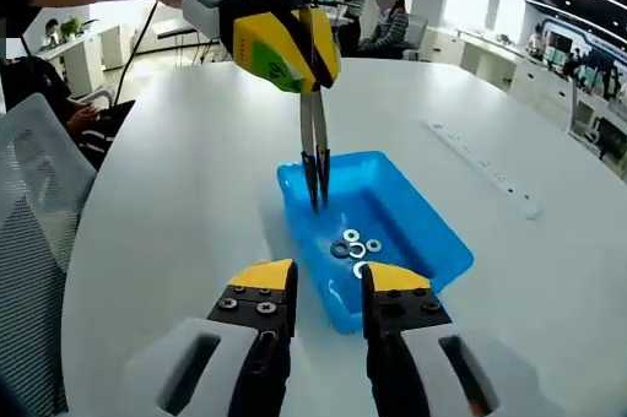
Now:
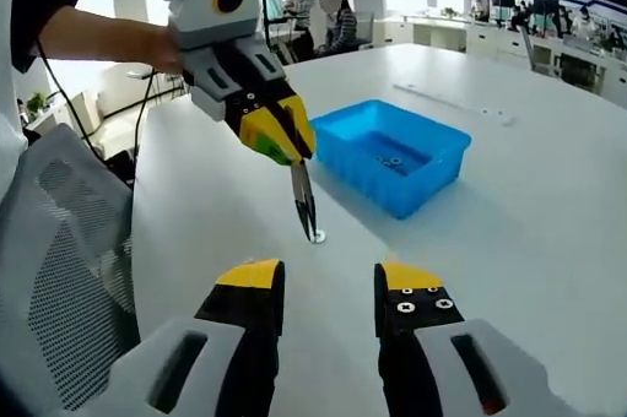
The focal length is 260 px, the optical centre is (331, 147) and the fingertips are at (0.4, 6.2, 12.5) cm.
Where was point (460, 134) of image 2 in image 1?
[464, 252]
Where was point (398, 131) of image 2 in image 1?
[393, 203]
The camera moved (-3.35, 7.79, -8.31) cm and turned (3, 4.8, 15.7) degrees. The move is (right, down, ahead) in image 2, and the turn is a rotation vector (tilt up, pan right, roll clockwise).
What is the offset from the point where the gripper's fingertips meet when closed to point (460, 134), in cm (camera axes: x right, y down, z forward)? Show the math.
Match in image 1: (464, 252)
Lens distortion: too large to triangulate
Depth by eye ≈ 26.7 cm
Right of the camera ≈ 14.6 cm
Down from the camera ≈ -1.5 cm
Offset = (right, down, depth) - fingertips = (14.6, -1.5, 26.7) - (0.4, 6.2, 12.5) = (14.2, -7.7, 14.2) cm
If I closed now, would that point be between the fingertips? no
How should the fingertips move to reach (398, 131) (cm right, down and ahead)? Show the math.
Match in image 1: (393, 203)
Lens distortion: small
With the camera's turn undone = (393, 203) rotated by (-3, -4.8, -15.7) degrees = (386, 200)
Parallax in y = 200 - 131 = 69 px
Pixels from centre = 200 - 147 = 53 px
Depth = (focal length · move down - pixels from centre · move ahead) / parallax = (260 · 7.79 - 53 · (-8.31)) / 69 = (2025.4 - (-440.43)) / 69 = 2465.83 / 69 = 35.7 cm
Right of the camera ≈ 9.4 cm
Down from the camera ≈ -2.2 cm
Offset = (right, down, depth) - fingertips = (9.4, -2.2, 35.7) - (0.4, 6.2, 12.5) = (9.0, -8.4, 23.2) cm
If I closed now, would that point be between the fingertips? no
